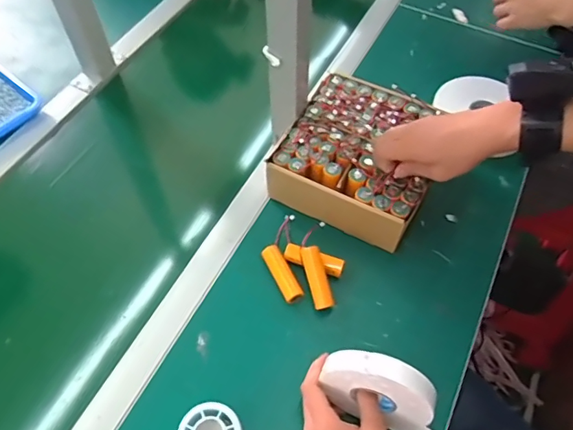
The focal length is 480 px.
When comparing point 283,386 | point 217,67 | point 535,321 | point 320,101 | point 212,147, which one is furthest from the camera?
point 212,147

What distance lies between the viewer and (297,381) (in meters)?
0.513

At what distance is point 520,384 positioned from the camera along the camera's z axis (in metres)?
1.258

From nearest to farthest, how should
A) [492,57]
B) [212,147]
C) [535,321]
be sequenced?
[492,57] → [535,321] → [212,147]

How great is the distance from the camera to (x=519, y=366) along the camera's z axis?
1.299 meters

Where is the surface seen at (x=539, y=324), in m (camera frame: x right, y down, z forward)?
(0.599, 0.258, 1.128)

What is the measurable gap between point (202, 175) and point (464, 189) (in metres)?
1.358

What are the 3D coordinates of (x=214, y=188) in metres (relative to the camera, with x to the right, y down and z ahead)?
(-0.291, -0.106, 1.931)

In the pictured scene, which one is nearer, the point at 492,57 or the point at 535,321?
the point at 492,57

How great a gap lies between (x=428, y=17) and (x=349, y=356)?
0.706m

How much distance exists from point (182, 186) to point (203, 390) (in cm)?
143.1

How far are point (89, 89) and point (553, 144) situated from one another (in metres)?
0.659

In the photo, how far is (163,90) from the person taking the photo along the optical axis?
1.628 m

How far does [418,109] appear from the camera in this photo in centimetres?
63.8

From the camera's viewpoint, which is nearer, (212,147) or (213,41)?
(213,41)

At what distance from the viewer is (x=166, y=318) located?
21.50 inches

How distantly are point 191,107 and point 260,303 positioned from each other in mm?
1292

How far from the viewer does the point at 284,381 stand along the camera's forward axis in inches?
20.18

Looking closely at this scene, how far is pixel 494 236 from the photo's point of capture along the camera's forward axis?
618 millimetres

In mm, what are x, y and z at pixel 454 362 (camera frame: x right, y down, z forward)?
(187, 164, 530)

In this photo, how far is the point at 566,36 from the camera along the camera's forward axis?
60.3 centimetres

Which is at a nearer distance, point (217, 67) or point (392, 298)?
point (392, 298)

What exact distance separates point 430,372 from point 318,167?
26.6cm
